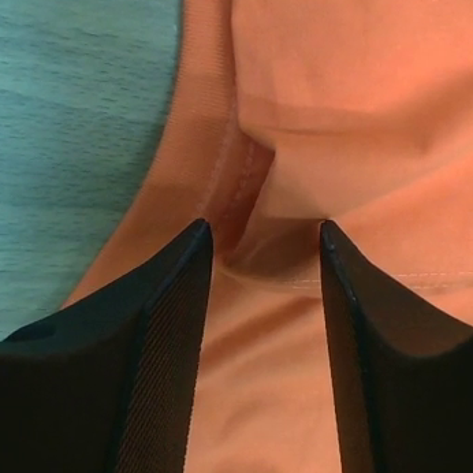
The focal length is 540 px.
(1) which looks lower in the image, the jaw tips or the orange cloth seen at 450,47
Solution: the jaw tips
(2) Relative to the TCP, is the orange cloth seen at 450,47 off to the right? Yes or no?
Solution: yes
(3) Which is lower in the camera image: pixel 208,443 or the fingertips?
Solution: pixel 208,443
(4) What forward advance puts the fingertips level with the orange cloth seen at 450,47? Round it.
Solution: about 5 cm
